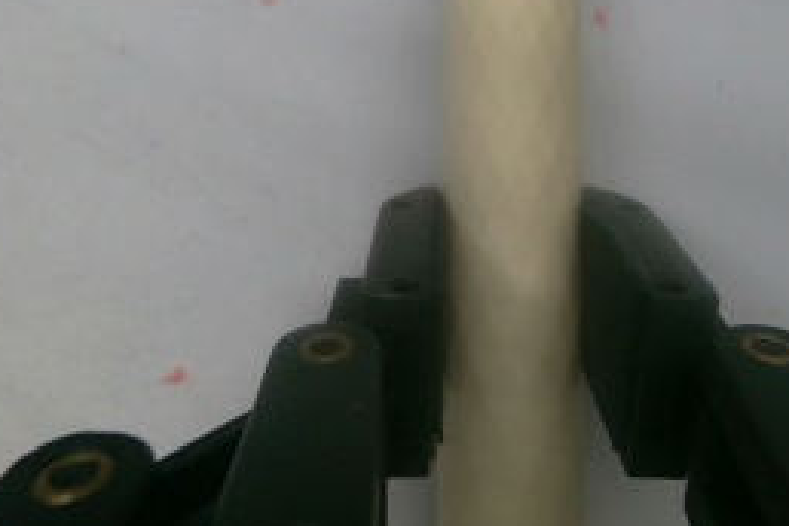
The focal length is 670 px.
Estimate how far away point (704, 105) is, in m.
0.14
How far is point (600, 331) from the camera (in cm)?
8.6
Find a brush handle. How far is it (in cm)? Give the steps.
Position in the image: (512, 166)
Opposite edges: (451, 226), (576, 226)
Apparent size = 576 - 451 = 125 px
Actual size ≈ 1.7 cm
Distance from the camera = focal length · actual size / apparent size = 670 · 1.7 / 125 = 9.1 cm
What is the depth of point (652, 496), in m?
0.11
